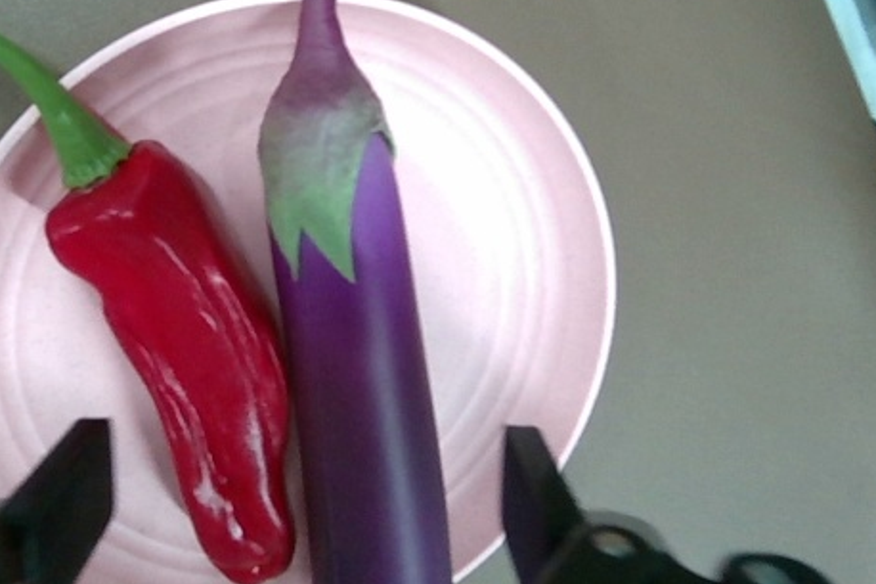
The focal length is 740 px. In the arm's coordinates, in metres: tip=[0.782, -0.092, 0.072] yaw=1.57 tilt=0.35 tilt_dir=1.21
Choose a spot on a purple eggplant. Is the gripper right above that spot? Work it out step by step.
Purple eggplant: pixel (360, 359)
Spot straight below the gripper: (270, 400)
Gap right in the image ≈ 0.019 m
Gap up in the image ≈ 0.017 m
Image right, in the arm's axes = (cos(yaw), sin(yaw)) = (cos(1.57), sin(1.57)) = (0.001, 1.000)
Image up, in the arm's axes = (-sin(yaw), cos(yaw)) = (-1.000, 0.001)
Move = gap right · image right + gap up · image up = 0.019 · (0.001, 1.000) + 0.017 · (-1.000, 0.001) = (-0.017, 0.019) m
New position = tip + move = (0.782, -0.092) + (-0.017, 0.019) = (0.765, -0.073) m
Length of the move = √((-0.017)² + 0.019²) = 0.025 m
Lined up (within 0.02 m)? 0.025 ≥ 0.02, so no
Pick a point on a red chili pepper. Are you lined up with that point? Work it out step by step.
Red chili pepper: pixel (186, 337)
Spot straight below the gripper: (270, 400)
Gap right in the image ≈ -0.021 m
Gap up in the image ≈ 0.022 m
Image right, in the arm's axes = (cos(yaw), sin(yaw)) = (cos(1.57), sin(1.57)) = (0.001, 1.000)
Image up, in the arm's axes = (-sin(yaw), cos(yaw)) = (-1.000, 0.001)
Move = gap right · image right + gap up · image up = -0.021 · (0.001, 1.000) + 0.022 · (-1.000, 0.001) = (-0.022, -0.021) m
New position = tip + move = (0.782, -0.092) + (-0.022, -0.021) = (0.760, -0.113) m
Length of the move = √((-0.022)² + (-0.021)²) = 0.030 m
Lined up (within 0.02 m)? 0.030 ≥ 0.02, so no
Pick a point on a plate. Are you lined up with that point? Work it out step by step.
Plate: pixel (502, 223)
Spot straight below the gripper: (270, 400)
Gap right in the image ≈ 0.085 m
Gap up in the image ≈ 0.034 m
Image right, in the arm's axes = (cos(yaw), sin(yaw)) = (cos(1.57), sin(1.57)) = (0.001, 1.000)
Image up, in the arm's axes = (-sin(yaw), cos(yaw)) = (-1.000, 0.001)
Move = gap right · image right + gap up · image up = 0.085 · (0.001, 1.000) + 0.034 · (-1.000, 0.001) = (-0.034, 0.085) m
New position = tip + move = (0.782, -0.092) + (-0.034, 0.085) = (0.748, -0.007) m
Length of the move = √((-0.034)² + 0.085²) = 0.092 m
Lined up (within 0.02 m)? 0.092 ≥ 0.02, so no
